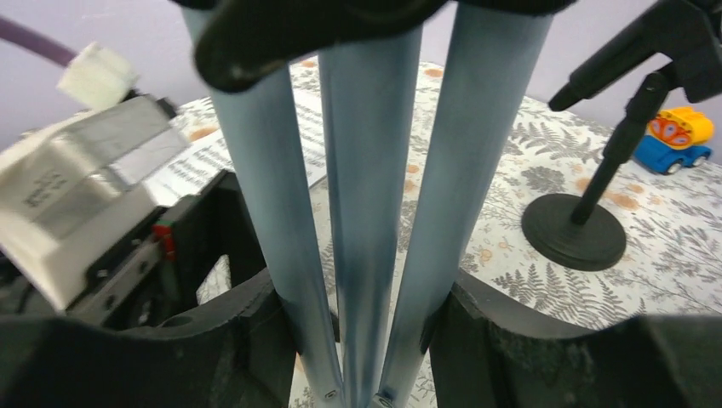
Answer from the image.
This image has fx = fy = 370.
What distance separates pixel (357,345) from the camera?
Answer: 115 millimeters
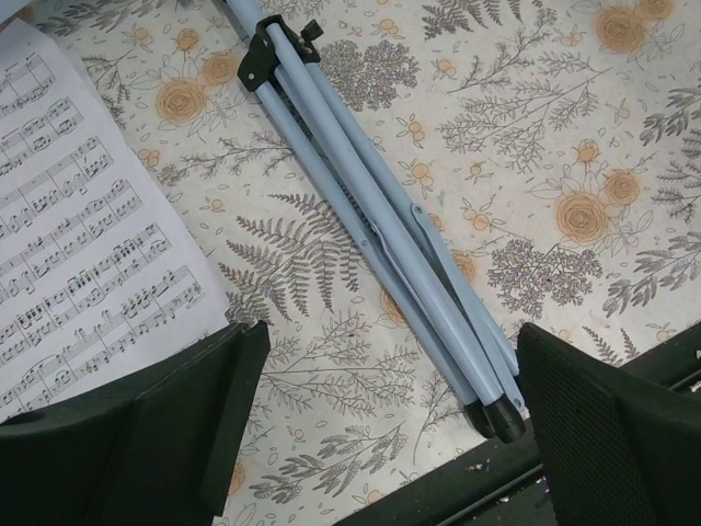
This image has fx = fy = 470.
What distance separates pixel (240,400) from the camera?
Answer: 135 millimeters
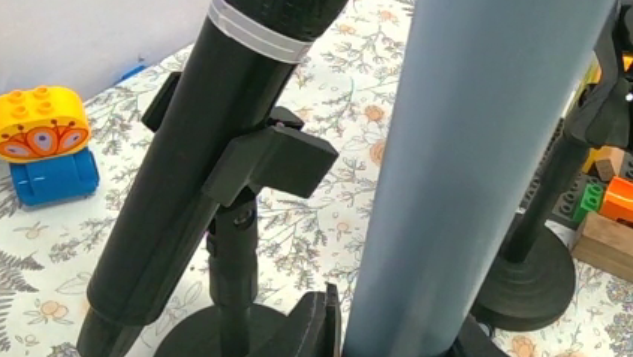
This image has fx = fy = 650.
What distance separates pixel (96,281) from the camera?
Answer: 269 millimeters
